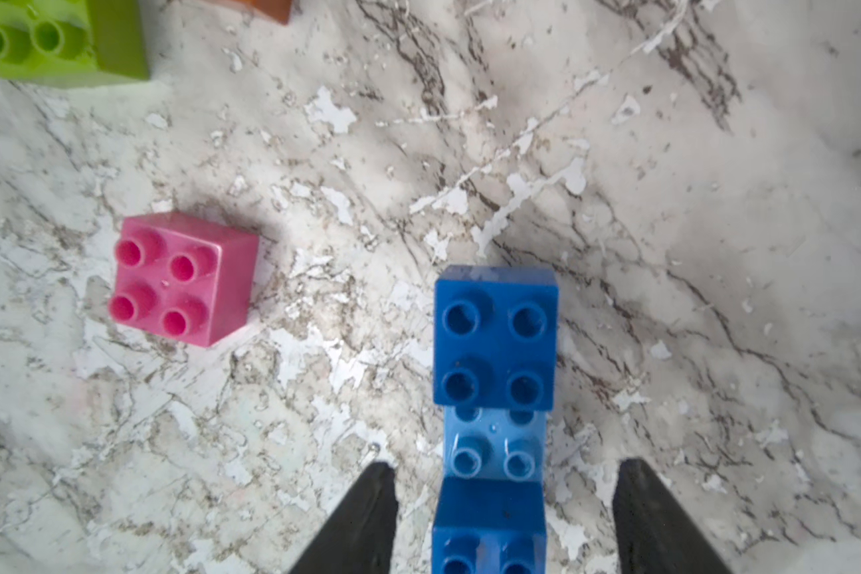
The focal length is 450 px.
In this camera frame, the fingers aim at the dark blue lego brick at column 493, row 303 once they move up.
